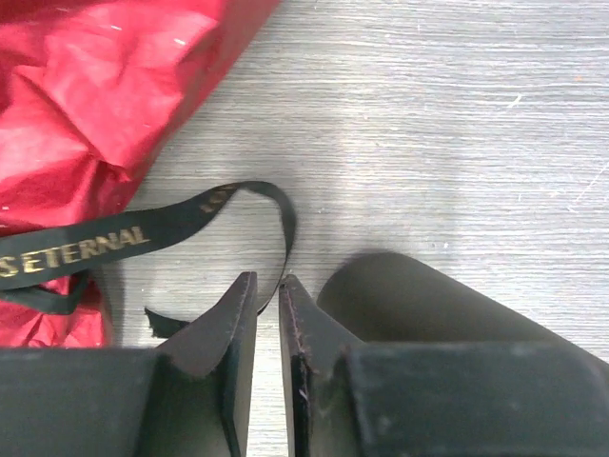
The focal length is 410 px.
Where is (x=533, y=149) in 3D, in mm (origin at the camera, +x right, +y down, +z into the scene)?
(163, -57, 306)

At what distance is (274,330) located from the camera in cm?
29.6

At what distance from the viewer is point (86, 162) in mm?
202

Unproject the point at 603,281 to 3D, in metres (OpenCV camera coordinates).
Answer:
(0.219, 0.039, 0.317)

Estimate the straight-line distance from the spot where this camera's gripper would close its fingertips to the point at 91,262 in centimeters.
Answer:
10.8

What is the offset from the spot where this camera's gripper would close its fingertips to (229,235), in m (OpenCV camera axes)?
(-0.039, -0.015, 0.141)

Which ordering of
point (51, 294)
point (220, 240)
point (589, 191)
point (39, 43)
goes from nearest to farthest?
point (39, 43)
point (51, 294)
point (220, 240)
point (589, 191)

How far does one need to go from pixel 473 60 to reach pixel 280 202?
0.168 m

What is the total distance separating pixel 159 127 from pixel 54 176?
59mm

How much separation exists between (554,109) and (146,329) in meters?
0.332

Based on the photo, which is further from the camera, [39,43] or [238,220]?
[238,220]

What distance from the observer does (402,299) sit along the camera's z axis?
0.646ft

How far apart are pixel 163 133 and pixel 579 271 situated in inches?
11.98

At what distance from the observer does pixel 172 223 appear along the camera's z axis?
0.848 feet

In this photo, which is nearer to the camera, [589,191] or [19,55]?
[19,55]

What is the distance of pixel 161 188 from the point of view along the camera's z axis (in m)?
0.282

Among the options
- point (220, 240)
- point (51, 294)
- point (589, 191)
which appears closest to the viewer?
point (51, 294)

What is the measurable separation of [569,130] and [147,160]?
0.953ft

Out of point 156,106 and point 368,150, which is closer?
point 156,106

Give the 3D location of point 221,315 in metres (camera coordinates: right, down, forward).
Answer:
(-0.021, 0.021, 0.100)

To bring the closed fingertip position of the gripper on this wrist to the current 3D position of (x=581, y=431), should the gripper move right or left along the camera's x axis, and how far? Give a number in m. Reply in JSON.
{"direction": "right", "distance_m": 0.035}

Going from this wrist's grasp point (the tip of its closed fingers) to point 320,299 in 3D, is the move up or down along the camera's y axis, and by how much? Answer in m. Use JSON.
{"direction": "down", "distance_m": 0.030}

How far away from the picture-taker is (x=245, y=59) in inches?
11.14

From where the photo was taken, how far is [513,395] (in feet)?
0.107

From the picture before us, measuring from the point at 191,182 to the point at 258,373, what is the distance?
14.6cm

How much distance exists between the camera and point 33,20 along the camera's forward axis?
17.6cm

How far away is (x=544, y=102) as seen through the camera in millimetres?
304
